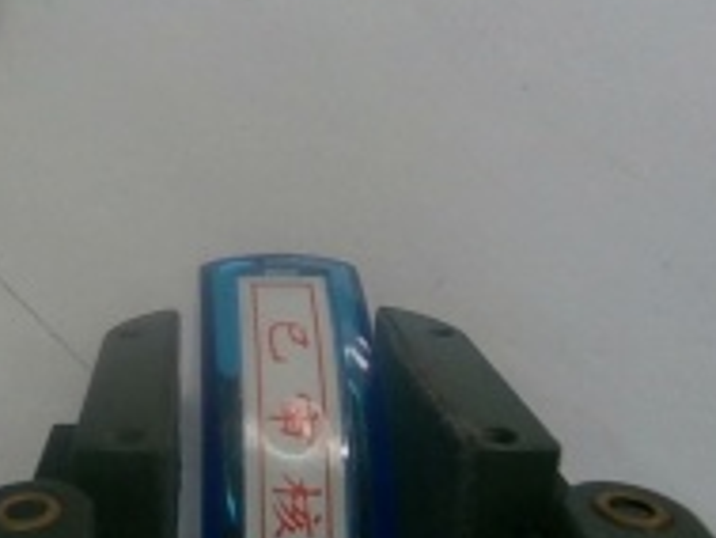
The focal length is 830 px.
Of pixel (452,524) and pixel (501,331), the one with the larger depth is pixel (501,331).
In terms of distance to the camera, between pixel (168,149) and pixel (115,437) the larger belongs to pixel (168,149).
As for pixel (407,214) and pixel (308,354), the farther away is pixel (407,214).
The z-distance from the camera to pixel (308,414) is 3.5in.
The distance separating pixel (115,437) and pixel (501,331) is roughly 4.0in.
